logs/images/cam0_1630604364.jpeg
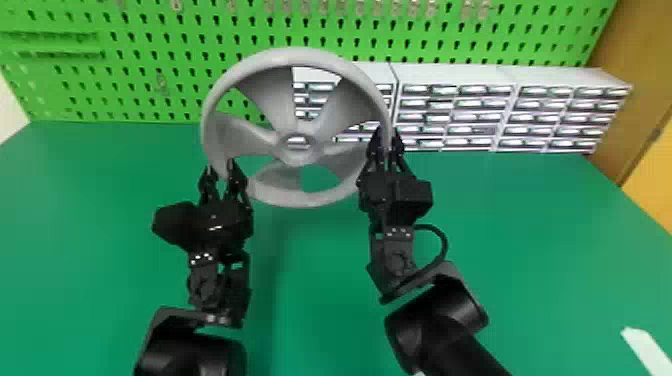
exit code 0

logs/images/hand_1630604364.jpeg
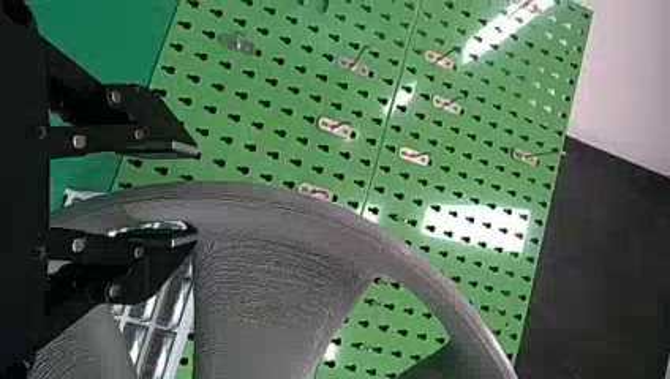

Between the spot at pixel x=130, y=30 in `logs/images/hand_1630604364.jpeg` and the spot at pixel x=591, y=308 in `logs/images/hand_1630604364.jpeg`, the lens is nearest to the spot at pixel x=130, y=30 in `logs/images/hand_1630604364.jpeg`.
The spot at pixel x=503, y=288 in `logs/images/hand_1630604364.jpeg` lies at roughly 83.3 centimetres from the camera.
